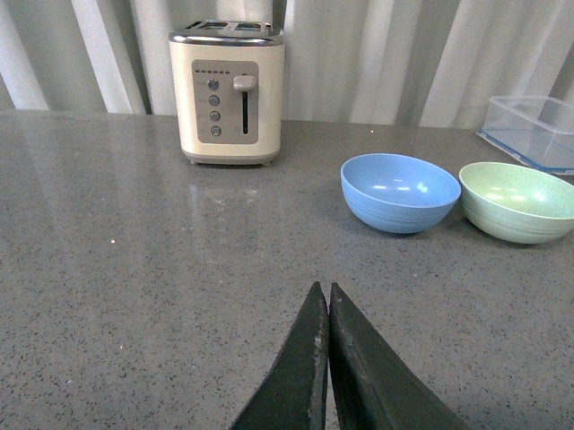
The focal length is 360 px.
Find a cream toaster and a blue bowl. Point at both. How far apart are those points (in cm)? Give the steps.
Cream toaster: at (228, 63), depth ≈ 45.2 cm
Blue bowl: at (397, 193), depth ≈ 47.1 cm
Difference across the image ≈ 27.4 cm
Depth difference = 47.1 − 45.2 = 1.9 cm
Straight-line distance = √(difference across the image² + depth difference²) = √(27.4² + 1.9²) = 27.5 cm
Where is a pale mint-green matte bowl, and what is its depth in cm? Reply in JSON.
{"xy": [518, 203], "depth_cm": 45.9}
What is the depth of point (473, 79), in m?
0.735
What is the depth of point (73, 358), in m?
0.259
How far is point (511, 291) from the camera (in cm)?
34.5
